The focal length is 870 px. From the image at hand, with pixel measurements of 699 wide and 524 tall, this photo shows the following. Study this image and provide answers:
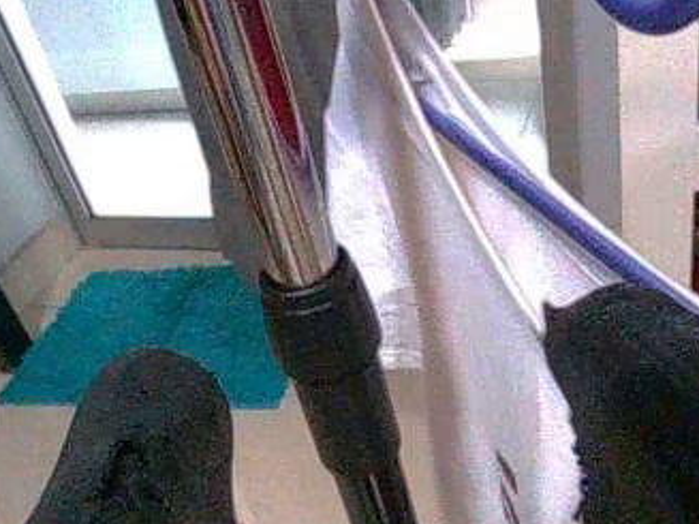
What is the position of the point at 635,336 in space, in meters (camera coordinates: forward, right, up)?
(0.086, 0.028, -0.007)

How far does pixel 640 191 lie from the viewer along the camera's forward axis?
0.750m

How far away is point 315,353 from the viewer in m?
0.234

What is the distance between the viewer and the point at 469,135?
233mm

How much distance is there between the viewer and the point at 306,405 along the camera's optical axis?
251 mm

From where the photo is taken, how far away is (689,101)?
27.20 inches

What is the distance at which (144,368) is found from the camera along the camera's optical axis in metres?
0.091

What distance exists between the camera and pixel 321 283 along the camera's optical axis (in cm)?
22.6

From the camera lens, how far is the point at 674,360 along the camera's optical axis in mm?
79

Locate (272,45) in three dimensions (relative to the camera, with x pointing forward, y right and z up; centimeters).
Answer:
(19.8, -1.8, 4.9)

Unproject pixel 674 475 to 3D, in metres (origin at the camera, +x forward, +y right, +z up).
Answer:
(0.073, 0.027, -0.018)

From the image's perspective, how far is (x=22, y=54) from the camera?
1.464 m
